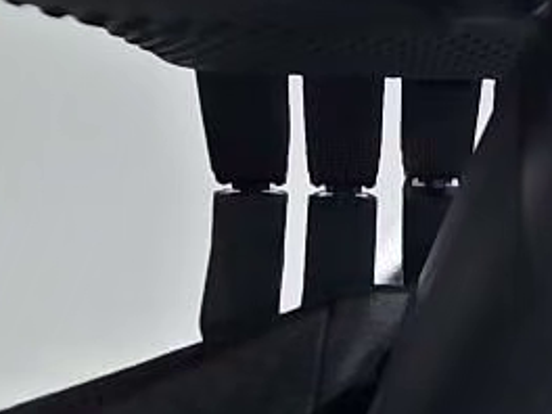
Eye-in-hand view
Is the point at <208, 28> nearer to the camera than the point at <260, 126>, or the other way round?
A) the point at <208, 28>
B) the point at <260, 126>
A
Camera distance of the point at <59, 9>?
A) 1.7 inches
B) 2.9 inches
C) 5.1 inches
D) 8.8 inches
B
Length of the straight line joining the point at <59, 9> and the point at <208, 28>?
0.6 inches
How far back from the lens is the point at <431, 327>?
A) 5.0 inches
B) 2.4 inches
B
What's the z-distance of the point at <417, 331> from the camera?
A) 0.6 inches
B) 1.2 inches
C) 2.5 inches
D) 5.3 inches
C
